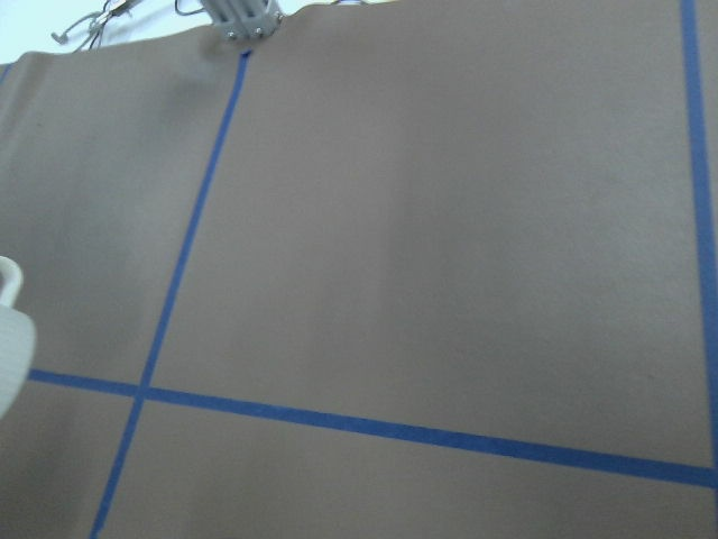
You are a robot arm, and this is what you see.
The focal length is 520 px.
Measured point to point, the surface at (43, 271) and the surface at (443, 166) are 39.9 cm apart.
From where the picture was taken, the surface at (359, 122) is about 45.9 cm away.
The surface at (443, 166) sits 41.1 cm from the camera.
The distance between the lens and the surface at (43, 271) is 50.9 cm.
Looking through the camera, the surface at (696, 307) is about 31.1 cm away.
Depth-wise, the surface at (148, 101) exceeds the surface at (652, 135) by 20.3 cm.
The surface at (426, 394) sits 34.0 cm from the camera.
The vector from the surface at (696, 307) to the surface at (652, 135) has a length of 13.0 cm.
